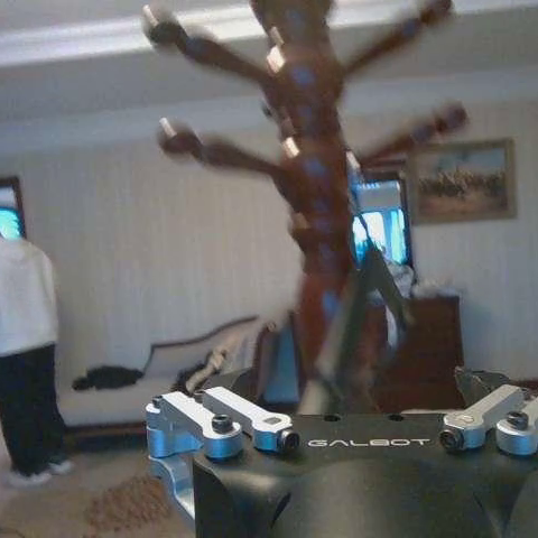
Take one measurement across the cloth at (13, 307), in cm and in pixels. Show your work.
Actual size ≈ 64.6 cm
Edges: (8, 240), (17, 352)
Size in pixels = √((17 - 8)² + (352 - 240)²) = 112 px
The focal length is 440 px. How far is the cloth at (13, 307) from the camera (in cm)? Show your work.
Distance from the camera = focal length × actual size / size in pixels = 440 × 64.6 / 112 = 253.8 cm
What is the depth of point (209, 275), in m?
3.548
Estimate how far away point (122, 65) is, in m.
2.685
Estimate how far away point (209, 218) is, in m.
3.523
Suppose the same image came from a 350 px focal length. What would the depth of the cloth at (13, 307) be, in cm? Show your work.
Distance from the camera = focal length × actual size / size in pixels = 350 × 64.6 / 112 = 201.9 cm
